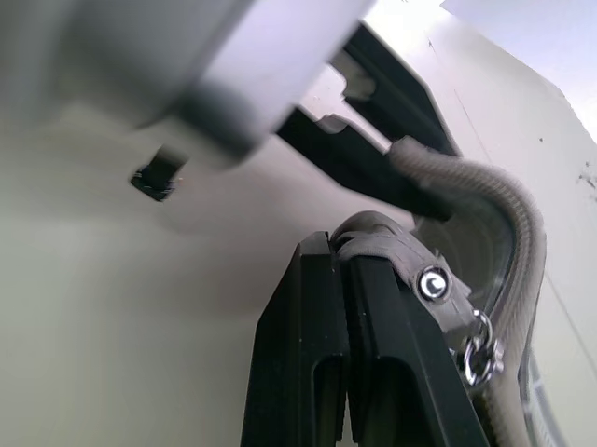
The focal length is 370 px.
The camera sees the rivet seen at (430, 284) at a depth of 7 cm.
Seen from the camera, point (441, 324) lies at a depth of 7 cm.
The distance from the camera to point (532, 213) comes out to 8 cm.
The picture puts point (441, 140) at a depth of 10 cm.
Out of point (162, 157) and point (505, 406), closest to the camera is point (505, 406).
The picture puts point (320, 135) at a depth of 10 cm.
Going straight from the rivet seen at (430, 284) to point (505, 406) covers 3 cm.
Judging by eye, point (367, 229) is 9 cm from the camera.
